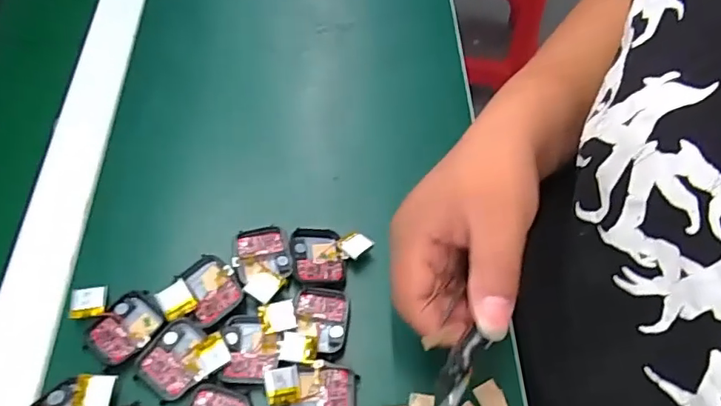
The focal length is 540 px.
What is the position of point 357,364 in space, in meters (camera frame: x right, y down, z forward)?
(-0.002, 0.103, 0.349)

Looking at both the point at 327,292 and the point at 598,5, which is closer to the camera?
the point at 327,292

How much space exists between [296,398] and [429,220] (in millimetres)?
135

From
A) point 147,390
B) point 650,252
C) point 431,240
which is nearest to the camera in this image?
point 650,252

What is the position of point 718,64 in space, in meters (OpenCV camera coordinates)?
(0.150, -0.058, 0.222)

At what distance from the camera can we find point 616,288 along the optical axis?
0.283m

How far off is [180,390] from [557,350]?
236 millimetres

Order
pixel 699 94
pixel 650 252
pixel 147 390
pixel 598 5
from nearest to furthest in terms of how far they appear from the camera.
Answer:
1. pixel 699 94
2. pixel 650 252
3. pixel 147 390
4. pixel 598 5

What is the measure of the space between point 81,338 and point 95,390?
0.128 ft

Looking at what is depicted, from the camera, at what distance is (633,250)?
267mm

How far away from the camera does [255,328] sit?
0.357 meters

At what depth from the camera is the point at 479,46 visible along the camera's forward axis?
1.593 m

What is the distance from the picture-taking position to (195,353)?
0.337m

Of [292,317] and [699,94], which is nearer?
[699,94]

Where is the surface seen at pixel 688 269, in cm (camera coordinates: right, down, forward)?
(14.6, 3.0, 23.9)

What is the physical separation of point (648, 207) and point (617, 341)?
0.082m

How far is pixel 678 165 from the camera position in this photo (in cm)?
23.6

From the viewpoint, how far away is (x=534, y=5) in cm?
121.5

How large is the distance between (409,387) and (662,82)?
229 millimetres

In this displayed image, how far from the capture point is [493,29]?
5.171 ft

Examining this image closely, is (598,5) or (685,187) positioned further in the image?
(598,5)

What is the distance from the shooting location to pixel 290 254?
38.2 centimetres

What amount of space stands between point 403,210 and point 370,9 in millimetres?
316
